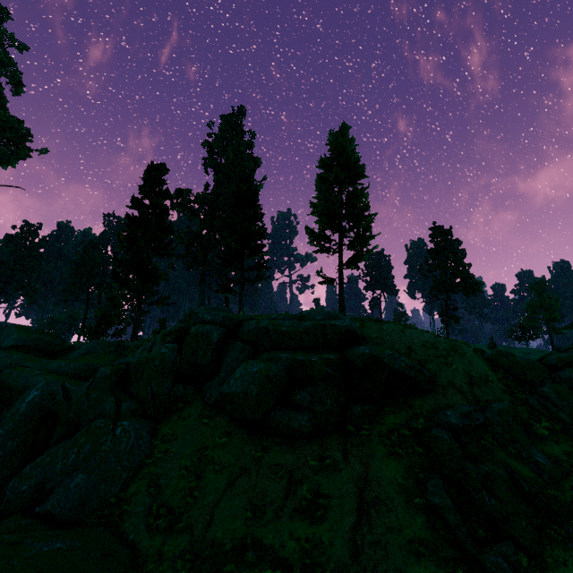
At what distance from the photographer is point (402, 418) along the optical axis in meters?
9.94

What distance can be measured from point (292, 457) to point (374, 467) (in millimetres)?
2608

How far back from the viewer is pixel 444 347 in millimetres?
13531

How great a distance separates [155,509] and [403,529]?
767 centimetres

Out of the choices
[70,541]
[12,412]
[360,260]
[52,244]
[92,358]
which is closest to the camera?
[70,541]

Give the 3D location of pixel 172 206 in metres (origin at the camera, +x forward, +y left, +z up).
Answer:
(46.66, 18.59, 13.05)

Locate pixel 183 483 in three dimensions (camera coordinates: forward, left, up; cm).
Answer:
(989, 357, -678)

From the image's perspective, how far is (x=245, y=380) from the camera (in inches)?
421

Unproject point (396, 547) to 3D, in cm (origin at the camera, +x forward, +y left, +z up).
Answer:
(721, -276, -657)

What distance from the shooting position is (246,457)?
9.89 m

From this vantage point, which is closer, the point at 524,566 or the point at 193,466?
the point at 524,566

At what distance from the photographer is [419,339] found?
13.8m

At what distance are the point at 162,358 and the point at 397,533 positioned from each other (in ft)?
36.3

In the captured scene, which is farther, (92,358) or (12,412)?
(92,358)

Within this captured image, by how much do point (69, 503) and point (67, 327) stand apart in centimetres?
6433

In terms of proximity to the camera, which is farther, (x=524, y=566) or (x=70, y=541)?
(x=70, y=541)

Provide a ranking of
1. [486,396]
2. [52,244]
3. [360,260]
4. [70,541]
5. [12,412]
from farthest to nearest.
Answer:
[52,244]
[360,260]
[12,412]
[486,396]
[70,541]

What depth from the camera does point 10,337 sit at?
17.9 m

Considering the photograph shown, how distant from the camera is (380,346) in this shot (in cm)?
1144

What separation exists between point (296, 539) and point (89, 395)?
1102cm

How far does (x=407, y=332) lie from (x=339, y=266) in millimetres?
7273

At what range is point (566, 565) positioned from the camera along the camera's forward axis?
686 cm

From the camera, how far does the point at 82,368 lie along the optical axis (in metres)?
15.3
